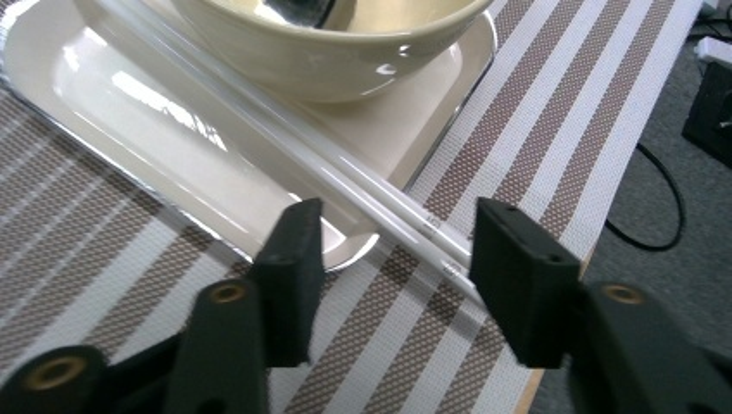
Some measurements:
[request] Using depth, how far is the striped placemat at [537, 112] from the white plate at [111, 104]? Reply in plain English.
[reply] roughly 183mm
[request] Using depth, how far is the cream bowl at [318, 42] from point [30, 202]? Reply in plain English.
[reply] roughly 120mm
[request] Using depth, how far is point [423, 42] from the white chopsticks at [380, 194]? Reply in plain English.
[reply] roughly 50mm
[request] Using depth, how far is point [719, 150] from point [227, 304]? Reply in plain English.
[reply] roughly 1309mm
[request] Using depth, how far is point [356, 273] from point [366, 43]? Reply in plain English.
[reply] roughly 82mm
[request] Could you check if the white plate at [111, 104] is closer to the camera than 70mm?
[reply] No
[request] is the striped placemat at [537, 112] closer than 90mm to the camera
[reply] No
